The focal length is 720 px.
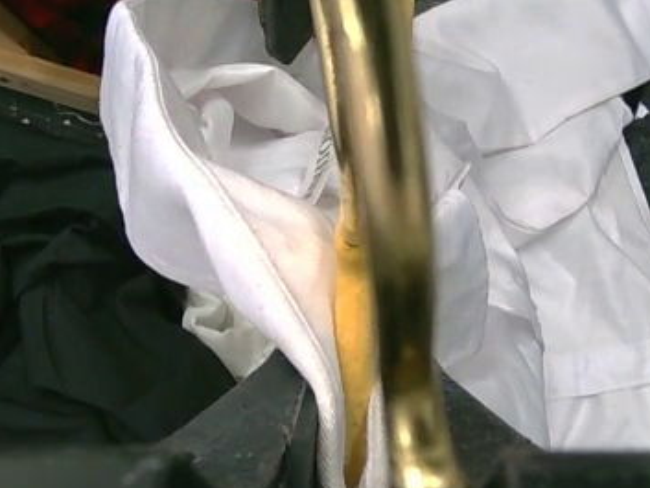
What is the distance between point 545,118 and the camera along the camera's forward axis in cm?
51.1

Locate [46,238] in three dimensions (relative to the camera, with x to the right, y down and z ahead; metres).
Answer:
(-0.133, -0.003, 0.355)

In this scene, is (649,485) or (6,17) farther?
(6,17)

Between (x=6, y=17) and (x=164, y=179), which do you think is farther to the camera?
(x=6, y=17)

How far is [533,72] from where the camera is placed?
1.716ft

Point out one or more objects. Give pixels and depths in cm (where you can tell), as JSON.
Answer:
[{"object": "shirt", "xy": [207, 199], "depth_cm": 12.2}, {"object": "hanger", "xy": [367, 161]}]

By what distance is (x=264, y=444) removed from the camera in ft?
0.268

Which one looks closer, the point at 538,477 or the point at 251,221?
the point at 538,477

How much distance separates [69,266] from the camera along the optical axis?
1.147 ft

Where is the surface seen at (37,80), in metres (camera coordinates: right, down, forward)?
(-0.211, -0.121, 0.541)

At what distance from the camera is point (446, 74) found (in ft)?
1.689

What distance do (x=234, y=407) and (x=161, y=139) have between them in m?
0.057

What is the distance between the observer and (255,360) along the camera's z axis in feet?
1.222

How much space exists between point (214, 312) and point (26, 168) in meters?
0.116

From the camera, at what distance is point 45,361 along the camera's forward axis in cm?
33.9

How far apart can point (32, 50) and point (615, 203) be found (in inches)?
17.36

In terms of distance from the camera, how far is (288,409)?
93 mm

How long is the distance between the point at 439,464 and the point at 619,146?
19.42 inches
